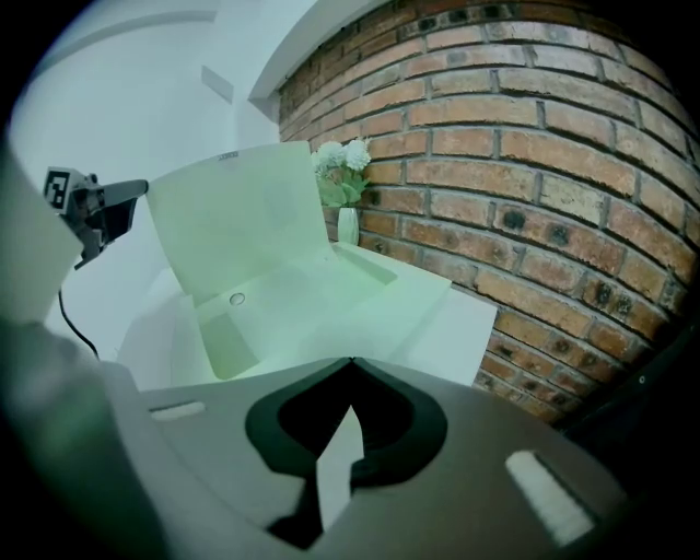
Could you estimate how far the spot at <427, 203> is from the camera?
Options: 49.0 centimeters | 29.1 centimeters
29.1 centimeters

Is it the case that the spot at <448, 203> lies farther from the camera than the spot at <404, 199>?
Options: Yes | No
No

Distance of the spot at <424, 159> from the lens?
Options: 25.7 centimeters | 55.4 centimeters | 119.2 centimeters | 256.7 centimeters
25.7 centimeters

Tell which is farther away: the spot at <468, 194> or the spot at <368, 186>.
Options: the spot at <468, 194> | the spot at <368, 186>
the spot at <368, 186>

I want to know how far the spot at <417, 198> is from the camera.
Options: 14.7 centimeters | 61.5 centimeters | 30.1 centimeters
30.1 centimeters

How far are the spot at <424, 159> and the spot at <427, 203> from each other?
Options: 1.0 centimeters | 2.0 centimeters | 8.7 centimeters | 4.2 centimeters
8.7 centimeters

